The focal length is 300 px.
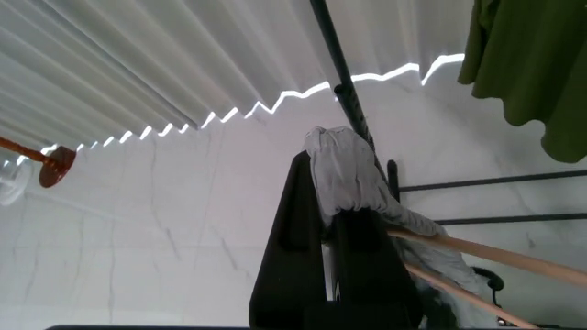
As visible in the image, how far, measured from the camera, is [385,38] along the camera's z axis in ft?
4.175

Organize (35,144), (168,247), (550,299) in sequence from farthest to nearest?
(35,144) > (168,247) > (550,299)

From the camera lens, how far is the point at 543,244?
932mm

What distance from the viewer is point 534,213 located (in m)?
0.975

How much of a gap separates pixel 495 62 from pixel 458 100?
2.306 ft

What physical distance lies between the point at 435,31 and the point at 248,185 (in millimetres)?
1081

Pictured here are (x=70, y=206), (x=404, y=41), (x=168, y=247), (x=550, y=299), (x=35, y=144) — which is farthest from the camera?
(x=35, y=144)

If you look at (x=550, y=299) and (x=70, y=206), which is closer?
(x=550, y=299)

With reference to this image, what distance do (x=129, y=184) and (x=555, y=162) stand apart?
207.4 cm

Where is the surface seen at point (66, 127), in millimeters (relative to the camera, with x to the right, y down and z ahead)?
(-1576, -278, 2050)

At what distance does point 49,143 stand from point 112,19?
63.76 inches

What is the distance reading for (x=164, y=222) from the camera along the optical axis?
62.46 inches

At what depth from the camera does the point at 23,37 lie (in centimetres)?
134.8

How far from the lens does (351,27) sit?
1.244m

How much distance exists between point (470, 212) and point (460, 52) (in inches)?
28.27

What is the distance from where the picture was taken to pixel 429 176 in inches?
46.15

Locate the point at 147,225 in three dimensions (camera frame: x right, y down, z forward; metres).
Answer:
(-0.793, 0.321, 1.621)

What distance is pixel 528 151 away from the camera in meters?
1.063

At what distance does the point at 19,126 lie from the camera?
2.078m

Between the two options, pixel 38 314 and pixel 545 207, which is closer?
pixel 545 207

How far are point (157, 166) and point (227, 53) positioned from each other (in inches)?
33.81

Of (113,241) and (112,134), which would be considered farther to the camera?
(112,134)

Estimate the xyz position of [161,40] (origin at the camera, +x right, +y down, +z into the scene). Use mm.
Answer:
(-580, -567, 1314)
